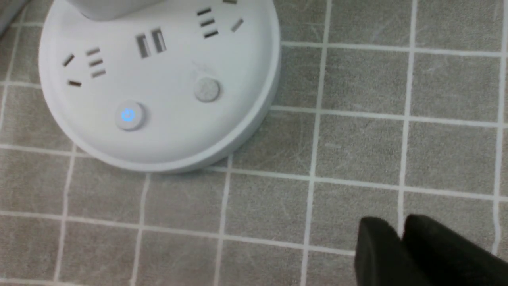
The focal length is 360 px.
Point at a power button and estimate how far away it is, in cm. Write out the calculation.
Pixel: (129, 116)
Edge pixels: (115, 115), (145, 115)
Span in pixels = 145 - 115 = 30 px
Real span ≈ 1.6 cm
Depth = focal length * real span / span in pixels = 360 * 1.6 / 30 = 19.2 cm
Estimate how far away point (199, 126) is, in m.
0.182
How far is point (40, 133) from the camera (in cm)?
22.1
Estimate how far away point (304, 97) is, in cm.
20.9
